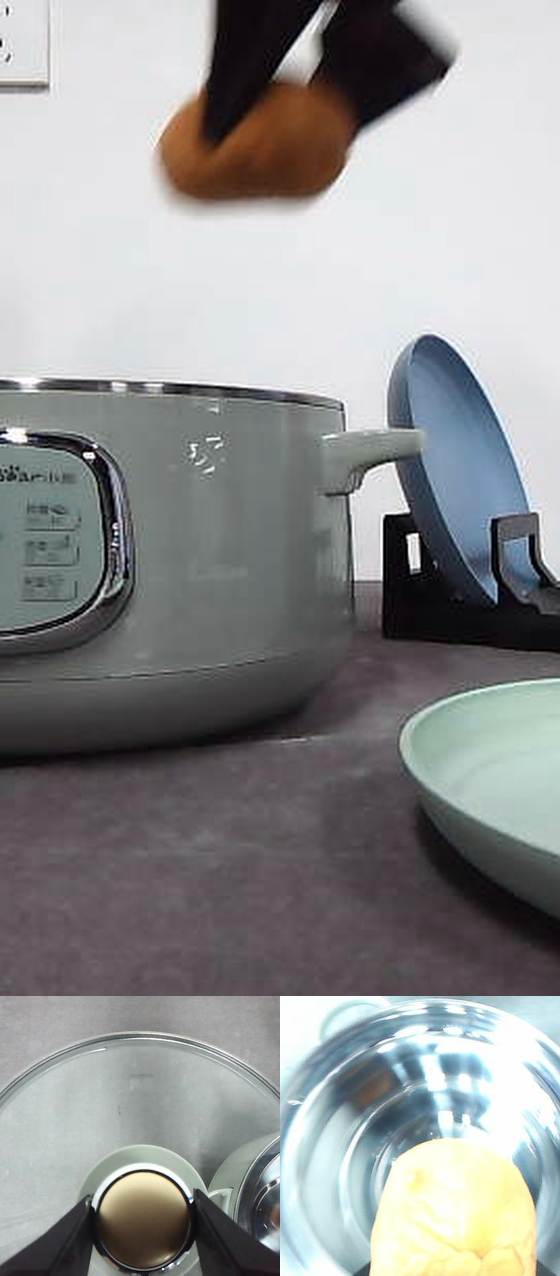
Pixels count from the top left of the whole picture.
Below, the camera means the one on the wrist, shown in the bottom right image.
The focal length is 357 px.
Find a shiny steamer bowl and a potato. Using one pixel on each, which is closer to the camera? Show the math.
Shiny steamer bowl: at (436, 1111), depth ~ 32.1 cm
Potato: at (452, 1263), depth ~ 8.8 cm
Comparison: 8.8 < 32.1
Closer: potato
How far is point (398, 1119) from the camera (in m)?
0.323
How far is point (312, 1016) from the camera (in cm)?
43.6
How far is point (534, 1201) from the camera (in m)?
0.301
